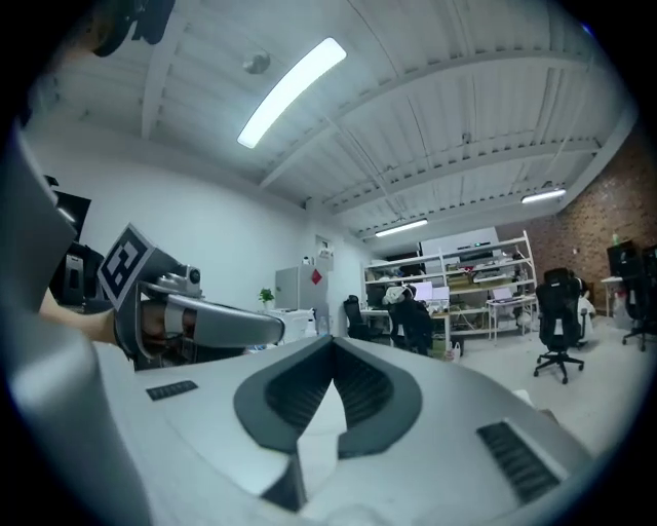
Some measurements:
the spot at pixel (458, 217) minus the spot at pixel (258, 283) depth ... 1.16 m
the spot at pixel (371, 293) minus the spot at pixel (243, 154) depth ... 1.96 m
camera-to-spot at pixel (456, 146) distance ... 1.40 m
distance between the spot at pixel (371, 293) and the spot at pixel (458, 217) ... 2.84 m
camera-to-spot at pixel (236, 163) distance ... 1.74 m
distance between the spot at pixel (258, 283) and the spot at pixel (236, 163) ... 1.69 m
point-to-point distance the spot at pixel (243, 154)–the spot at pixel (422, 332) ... 3.31 m
